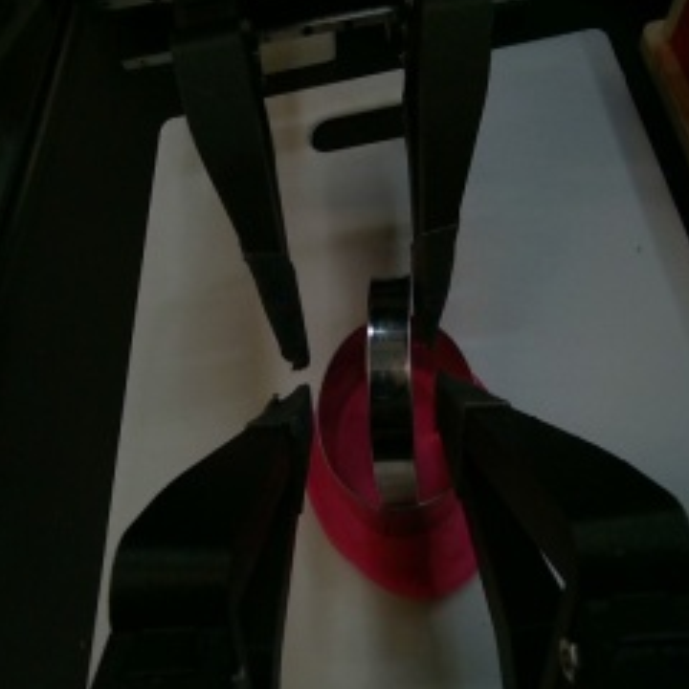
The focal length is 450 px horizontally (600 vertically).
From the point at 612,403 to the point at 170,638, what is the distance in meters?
0.192

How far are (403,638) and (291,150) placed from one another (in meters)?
0.210

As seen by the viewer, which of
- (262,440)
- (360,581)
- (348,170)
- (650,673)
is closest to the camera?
(650,673)

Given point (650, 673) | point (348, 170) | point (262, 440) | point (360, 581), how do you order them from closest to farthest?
point (650, 673) → point (262, 440) → point (360, 581) → point (348, 170)

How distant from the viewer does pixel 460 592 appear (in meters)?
0.175

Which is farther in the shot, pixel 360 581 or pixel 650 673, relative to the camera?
pixel 360 581

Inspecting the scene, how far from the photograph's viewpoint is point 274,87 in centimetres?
29.7

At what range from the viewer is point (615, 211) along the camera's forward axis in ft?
0.752

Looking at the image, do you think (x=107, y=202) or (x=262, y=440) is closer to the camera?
(x=262, y=440)

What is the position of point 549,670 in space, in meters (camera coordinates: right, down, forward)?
(0.038, 0.045, 0.081)

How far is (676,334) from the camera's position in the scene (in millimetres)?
201

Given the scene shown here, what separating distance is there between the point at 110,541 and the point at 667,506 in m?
0.212

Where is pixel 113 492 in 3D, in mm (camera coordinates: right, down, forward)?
(-109, 52, 211)

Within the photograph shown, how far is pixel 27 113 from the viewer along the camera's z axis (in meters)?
0.327

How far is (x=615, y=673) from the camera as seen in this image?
2.47 inches

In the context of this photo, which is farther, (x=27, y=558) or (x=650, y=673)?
(x=27, y=558)

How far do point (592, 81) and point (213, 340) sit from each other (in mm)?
245

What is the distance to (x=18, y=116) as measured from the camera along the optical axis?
32.7 cm

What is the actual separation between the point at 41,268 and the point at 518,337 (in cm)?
27.3

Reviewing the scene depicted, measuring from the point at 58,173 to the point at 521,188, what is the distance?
0.293 m

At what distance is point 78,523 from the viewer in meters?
0.209

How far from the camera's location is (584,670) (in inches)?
2.69

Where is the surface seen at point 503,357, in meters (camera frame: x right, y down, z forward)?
(0.075, 0.005, 0.209)
